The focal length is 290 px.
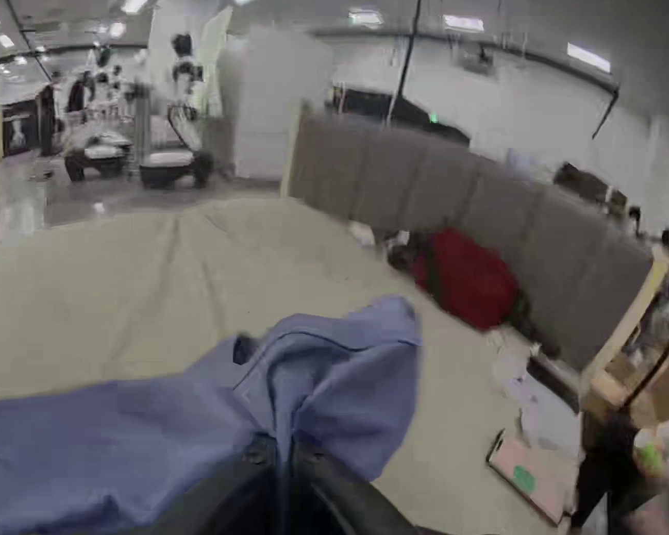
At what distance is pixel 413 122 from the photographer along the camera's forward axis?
407.6 cm

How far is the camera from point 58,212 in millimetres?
1689

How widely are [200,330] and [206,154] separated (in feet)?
8.772

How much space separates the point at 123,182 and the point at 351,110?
3.214 m

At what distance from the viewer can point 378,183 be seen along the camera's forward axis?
83.2cm

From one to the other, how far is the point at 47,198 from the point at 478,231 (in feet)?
11.207

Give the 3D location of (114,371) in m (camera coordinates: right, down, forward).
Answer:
(-0.258, 0.118, 0.263)

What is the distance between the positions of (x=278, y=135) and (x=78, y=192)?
2176 millimetres

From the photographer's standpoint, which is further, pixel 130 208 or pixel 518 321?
pixel 130 208

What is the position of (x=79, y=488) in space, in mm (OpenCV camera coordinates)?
(-193, 166, 118)

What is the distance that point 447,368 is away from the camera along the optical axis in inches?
17.54

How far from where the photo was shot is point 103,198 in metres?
2.034

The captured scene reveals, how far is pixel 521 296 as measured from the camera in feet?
1.773

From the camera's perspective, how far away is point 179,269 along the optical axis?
0.491 meters

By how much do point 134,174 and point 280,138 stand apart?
5.612ft

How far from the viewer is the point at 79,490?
117 mm

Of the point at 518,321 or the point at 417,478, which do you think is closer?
the point at 417,478

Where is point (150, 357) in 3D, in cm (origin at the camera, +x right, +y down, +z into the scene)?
(-22.6, 10.8, 30.1)

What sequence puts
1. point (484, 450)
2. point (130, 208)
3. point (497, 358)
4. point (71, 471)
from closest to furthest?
point (71, 471) → point (484, 450) → point (497, 358) → point (130, 208)

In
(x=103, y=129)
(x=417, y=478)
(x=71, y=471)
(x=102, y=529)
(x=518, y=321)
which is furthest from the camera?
(x=103, y=129)

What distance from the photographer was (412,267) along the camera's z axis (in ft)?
2.278

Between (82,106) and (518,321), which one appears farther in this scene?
(82,106)

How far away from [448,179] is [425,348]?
17.37 inches
